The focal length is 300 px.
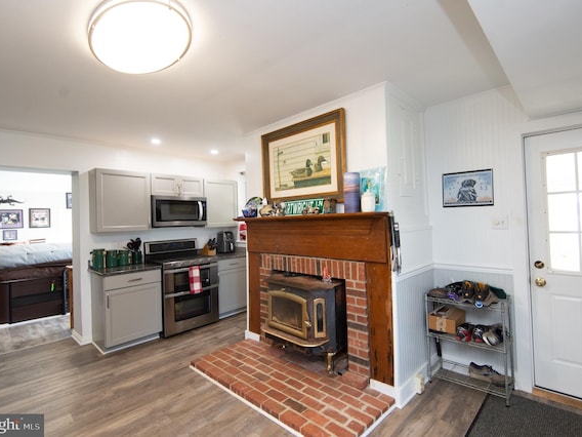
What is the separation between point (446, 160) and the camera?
8.63 ft

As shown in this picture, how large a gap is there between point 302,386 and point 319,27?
2464 millimetres

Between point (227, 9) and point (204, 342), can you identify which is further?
point (204, 342)

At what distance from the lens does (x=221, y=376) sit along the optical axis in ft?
8.31

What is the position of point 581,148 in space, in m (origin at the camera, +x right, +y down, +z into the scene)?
(2.13, -0.51, 2.10)

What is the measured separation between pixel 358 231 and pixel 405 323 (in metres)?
0.80

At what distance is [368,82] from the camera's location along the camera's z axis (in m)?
2.24

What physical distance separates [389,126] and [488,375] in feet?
6.97

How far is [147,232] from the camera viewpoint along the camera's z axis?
418cm

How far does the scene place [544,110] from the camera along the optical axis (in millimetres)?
2052

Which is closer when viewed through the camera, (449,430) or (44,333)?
(449,430)

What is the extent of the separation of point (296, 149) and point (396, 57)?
119cm

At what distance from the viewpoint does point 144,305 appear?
11.4 ft

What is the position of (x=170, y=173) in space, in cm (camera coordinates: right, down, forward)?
(-177, -66, 445)

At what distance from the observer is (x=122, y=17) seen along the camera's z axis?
1.37 metres

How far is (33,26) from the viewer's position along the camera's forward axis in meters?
1.58

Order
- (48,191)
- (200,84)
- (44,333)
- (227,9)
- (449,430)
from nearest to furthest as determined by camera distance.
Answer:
(227,9)
(449,430)
(200,84)
(44,333)
(48,191)

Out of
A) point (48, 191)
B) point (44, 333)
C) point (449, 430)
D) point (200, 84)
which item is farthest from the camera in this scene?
point (48, 191)

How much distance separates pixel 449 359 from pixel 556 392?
0.74 metres

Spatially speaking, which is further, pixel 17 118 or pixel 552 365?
pixel 17 118

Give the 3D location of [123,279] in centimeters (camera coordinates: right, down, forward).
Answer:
(-183, 67, 333)

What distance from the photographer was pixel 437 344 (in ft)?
8.75

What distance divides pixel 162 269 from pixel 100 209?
3.19 ft
